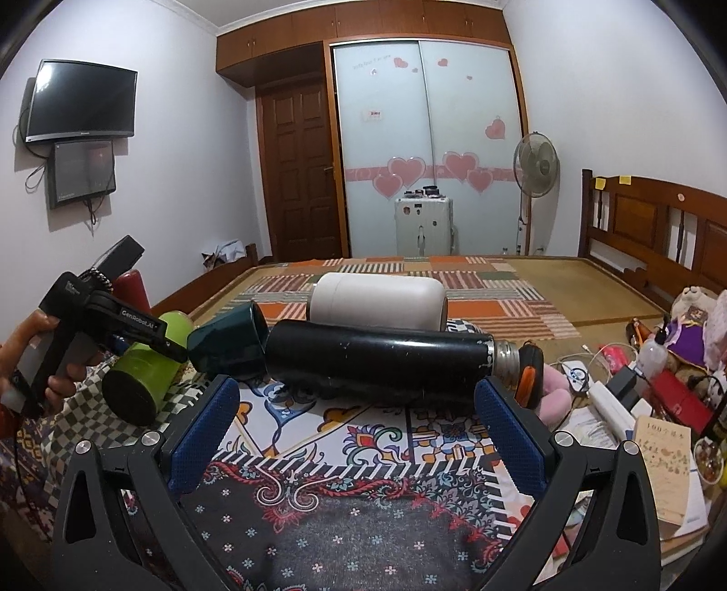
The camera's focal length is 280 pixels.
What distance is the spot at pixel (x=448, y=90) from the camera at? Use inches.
About 62.4 inches.
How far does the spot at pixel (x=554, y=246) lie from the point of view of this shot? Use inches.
About 61.6 inches.
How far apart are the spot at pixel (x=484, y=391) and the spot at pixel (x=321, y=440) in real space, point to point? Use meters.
About 0.136 meters.
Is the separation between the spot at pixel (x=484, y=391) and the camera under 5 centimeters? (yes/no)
No.
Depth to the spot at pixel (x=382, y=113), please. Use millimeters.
About 1749 millimeters.
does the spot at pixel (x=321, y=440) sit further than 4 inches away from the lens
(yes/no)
Yes.
